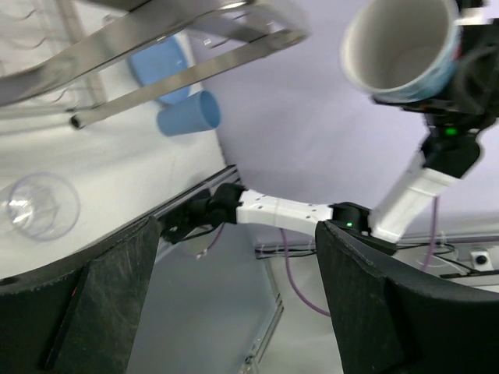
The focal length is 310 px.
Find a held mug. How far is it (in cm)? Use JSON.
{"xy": [405, 47], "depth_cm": 27.2}
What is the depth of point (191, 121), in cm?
64.6
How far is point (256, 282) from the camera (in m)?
0.999
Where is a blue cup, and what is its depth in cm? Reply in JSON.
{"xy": [189, 114], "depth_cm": 64.0}
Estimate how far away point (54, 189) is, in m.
0.466
